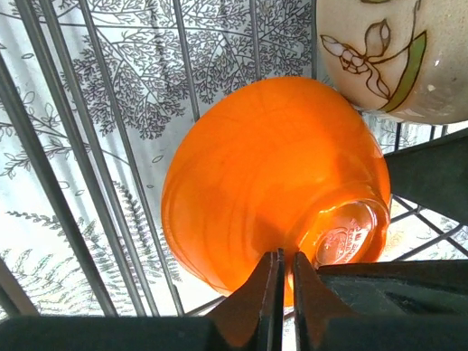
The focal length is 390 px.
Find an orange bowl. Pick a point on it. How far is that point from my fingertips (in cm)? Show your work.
Where the fingertips would meet: pixel (286, 255), depth: about 14.9 cm
Orange bowl: pixel (275, 185), depth: about 14.7 cm
Forward = object depth - fingertip depth = 14.7 - 14.9 = -0.2 cm
Right of the fingertips: about -0.4 cm
Down from the fingertips: about -2.6 cm
Total distance = sqrt(forward^2 + right^2 + down^2) = sqrt((-0.2)^2 + (-0.4)^2 + (-2.6)^2) = 2.6 cm
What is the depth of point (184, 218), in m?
0.161
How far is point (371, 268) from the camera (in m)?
0.149
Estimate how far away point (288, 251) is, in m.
0.147
